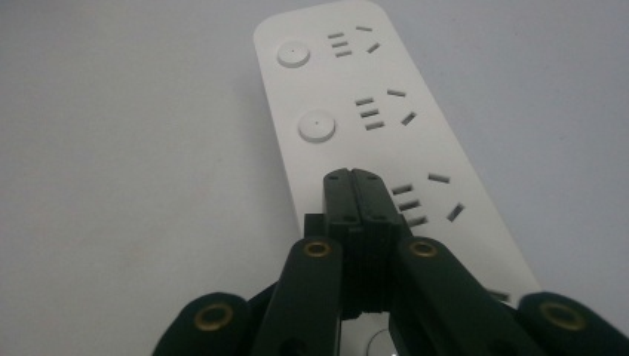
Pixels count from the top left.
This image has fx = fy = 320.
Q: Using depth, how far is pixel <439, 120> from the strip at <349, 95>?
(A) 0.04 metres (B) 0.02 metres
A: A
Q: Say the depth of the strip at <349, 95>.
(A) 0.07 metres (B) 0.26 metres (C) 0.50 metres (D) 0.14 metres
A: D
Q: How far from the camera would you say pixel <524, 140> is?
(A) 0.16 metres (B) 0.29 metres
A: A
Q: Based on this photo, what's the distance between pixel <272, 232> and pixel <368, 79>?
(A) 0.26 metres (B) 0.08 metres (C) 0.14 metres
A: B
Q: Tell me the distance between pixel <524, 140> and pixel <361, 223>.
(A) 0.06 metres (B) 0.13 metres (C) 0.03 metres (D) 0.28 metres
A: B
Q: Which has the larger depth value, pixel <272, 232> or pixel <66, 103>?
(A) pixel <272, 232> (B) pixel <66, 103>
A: B
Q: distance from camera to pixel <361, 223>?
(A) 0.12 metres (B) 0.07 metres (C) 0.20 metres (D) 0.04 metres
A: B
